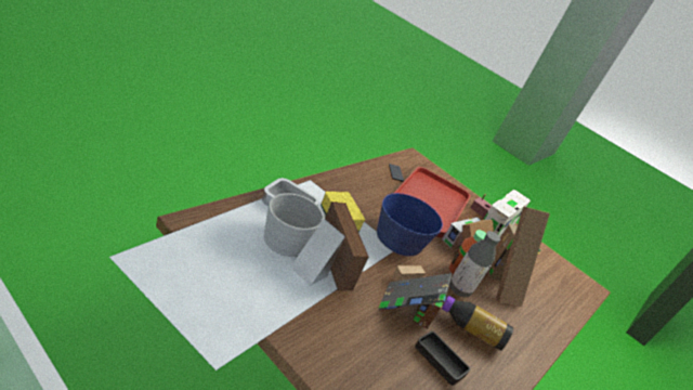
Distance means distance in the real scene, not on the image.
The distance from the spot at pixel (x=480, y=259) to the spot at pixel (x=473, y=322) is 5.2 in.
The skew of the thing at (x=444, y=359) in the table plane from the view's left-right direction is 48 deg.
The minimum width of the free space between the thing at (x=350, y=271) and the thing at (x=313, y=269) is 0.4 in.
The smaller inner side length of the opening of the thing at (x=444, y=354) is 1.8 in.
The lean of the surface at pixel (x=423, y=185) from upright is 90 deg.
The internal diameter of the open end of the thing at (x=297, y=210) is 4.2 in.
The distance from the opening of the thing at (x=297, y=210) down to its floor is 3.0 in.
